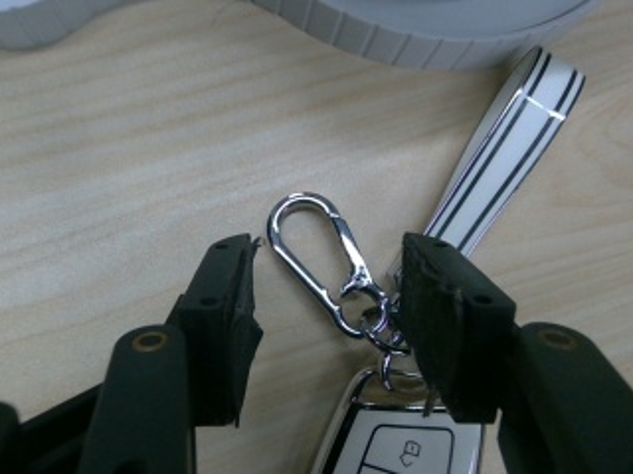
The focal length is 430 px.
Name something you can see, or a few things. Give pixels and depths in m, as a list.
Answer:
- shiny metal carabiner clip (321,259): 0.126 m

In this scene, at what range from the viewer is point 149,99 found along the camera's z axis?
4.98 inches

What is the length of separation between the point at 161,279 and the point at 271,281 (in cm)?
3.1

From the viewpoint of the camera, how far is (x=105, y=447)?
0.046 m

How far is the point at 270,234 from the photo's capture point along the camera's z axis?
12.3 cm

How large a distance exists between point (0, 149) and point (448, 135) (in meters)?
0.134

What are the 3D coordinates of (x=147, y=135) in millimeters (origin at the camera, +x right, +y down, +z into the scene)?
(-50, -30, 125)

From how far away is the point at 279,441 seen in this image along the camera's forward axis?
117 mm

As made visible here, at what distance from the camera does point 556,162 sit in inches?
5.63

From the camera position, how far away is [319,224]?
12.8 centimetres

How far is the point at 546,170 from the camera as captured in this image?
14.2 centimetres

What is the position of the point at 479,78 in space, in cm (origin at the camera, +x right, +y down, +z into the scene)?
(5.3, -5.2, 14.3)

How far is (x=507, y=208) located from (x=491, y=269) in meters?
0.021

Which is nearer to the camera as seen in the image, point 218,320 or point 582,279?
point 218,320

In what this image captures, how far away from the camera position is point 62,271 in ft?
0.377

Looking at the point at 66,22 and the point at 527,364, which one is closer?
the point at 527,364

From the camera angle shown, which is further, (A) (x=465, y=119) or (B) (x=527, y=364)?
(A) (x=465, y=119)

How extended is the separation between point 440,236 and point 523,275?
3.3 cm
